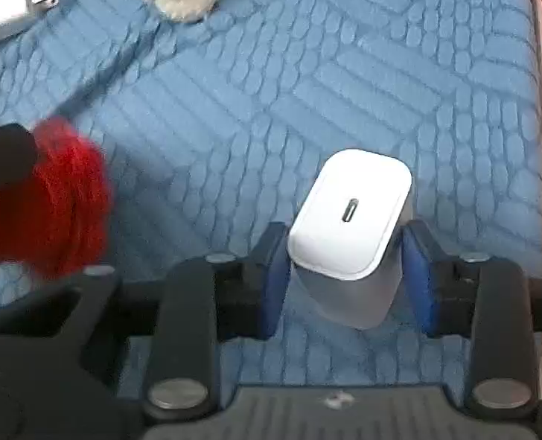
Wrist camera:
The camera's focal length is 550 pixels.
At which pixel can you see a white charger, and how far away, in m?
(351, 231), 0.126 metres
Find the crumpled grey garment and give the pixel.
No crumpled grey garment in this image.
